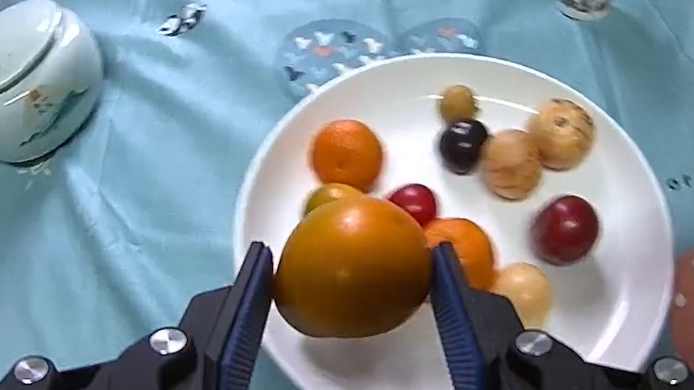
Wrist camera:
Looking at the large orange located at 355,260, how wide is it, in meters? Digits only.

0.037

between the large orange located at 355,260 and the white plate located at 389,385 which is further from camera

white plate

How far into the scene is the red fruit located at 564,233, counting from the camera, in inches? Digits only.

9.1

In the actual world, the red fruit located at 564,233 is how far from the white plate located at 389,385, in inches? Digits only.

4.8

